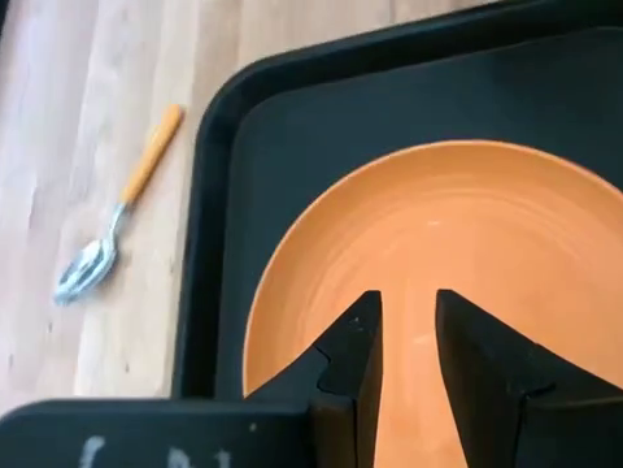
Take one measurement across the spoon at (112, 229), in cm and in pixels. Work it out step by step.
Real span ~ 17.2 cm
Opposite edges: (65, 304), (175, 133)
Span in pixels = sqrt((175 - 65)**2 + (304 - 133)**2) = 203 px
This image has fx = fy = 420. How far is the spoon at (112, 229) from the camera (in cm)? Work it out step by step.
Distance from the camera = focal length * real span / span in pixels = 420 * 17.2 / 203 = 35.6 cm
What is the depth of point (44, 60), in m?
0.46
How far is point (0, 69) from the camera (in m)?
0.48
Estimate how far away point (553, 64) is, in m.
0.27
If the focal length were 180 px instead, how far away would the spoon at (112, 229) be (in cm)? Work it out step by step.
Distance from the camera = focal length * real span / span in pixels = 180 * 17.2 / 203 = 15.3 cm
